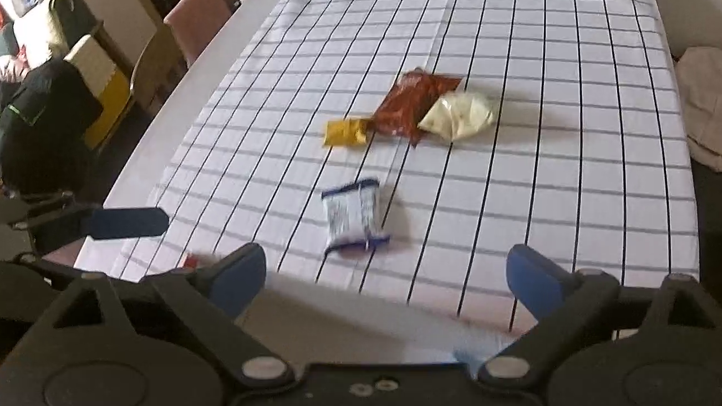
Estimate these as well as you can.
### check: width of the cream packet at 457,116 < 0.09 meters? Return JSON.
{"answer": true}

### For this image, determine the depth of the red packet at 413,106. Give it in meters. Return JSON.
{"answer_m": 0.440}

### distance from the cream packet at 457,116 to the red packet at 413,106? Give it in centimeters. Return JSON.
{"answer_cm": 5.2}

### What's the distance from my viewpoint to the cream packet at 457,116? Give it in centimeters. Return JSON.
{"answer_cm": 41.4}

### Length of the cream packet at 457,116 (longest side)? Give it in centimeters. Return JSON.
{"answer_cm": 7.6}

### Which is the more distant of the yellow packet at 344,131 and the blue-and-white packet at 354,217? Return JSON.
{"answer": "yellow packet"}

